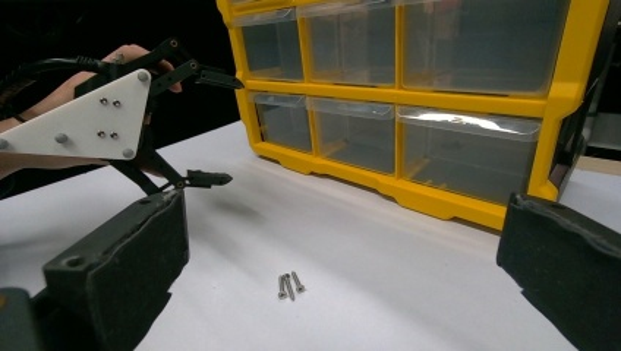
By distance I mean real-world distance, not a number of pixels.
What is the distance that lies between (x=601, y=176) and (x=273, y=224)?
1.152 ft

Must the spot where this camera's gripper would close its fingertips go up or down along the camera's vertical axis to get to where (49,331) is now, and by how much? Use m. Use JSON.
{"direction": "down", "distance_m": 0.020}

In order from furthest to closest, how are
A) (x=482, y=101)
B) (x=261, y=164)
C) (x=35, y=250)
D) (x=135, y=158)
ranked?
(x=261, y=164) → (x=35, y=250) → (x=135, y=158) → (x=482, y=101)

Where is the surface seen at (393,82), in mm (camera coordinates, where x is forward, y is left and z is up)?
(302, -79, 88)

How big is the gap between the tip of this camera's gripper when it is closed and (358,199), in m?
0.252

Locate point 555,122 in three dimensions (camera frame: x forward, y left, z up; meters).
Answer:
(0.219, -0.170, 0.037)

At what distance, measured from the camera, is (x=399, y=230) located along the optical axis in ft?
0.984

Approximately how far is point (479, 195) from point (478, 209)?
0.016 metres

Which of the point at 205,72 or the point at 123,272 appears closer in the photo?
the point at 123,272

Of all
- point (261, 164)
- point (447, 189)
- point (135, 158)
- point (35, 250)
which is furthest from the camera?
point (261, 164)

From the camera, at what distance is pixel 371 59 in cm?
31.1

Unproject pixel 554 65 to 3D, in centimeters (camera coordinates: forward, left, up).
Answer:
(21.2, -16.4, 7.4)

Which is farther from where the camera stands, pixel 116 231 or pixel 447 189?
pixel 447 189

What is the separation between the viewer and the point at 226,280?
270 mm

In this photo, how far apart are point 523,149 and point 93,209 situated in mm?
487

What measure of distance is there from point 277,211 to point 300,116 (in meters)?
0.132

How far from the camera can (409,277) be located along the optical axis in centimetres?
24.7

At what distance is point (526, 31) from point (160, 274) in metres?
0.263

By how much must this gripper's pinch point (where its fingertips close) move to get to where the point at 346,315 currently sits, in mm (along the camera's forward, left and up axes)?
(110, -17, -92)

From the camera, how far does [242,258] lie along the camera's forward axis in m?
0.294

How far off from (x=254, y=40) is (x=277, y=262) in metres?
0.293

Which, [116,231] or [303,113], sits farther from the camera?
[303,113]

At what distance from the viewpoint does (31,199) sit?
467 mm

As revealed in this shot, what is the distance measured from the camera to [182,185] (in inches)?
11.46

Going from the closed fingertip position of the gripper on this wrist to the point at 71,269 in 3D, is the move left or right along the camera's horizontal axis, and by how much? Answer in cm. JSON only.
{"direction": "left", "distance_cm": 5.0}

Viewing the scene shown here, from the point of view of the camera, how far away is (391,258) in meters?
0.268

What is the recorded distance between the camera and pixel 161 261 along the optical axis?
3.04 inches
